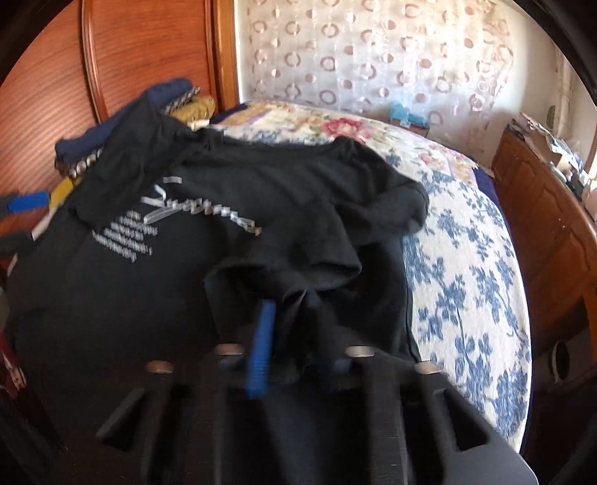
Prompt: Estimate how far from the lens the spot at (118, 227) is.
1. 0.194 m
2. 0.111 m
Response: 1

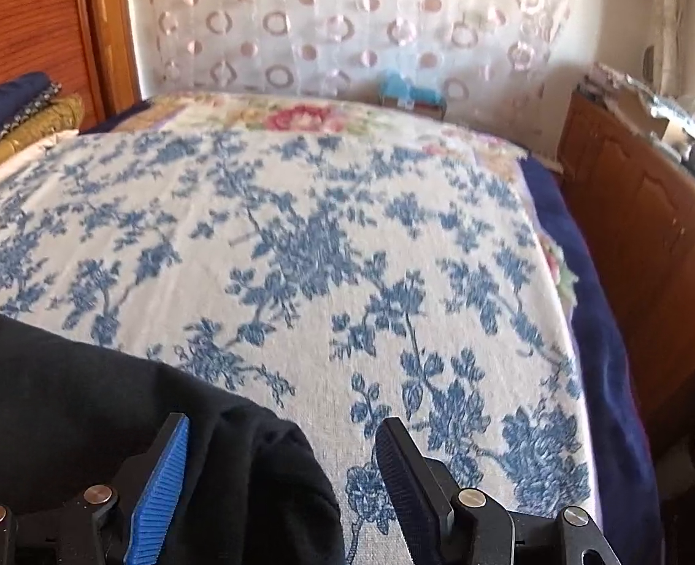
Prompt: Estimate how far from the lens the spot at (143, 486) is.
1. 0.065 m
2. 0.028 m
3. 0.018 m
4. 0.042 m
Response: 1

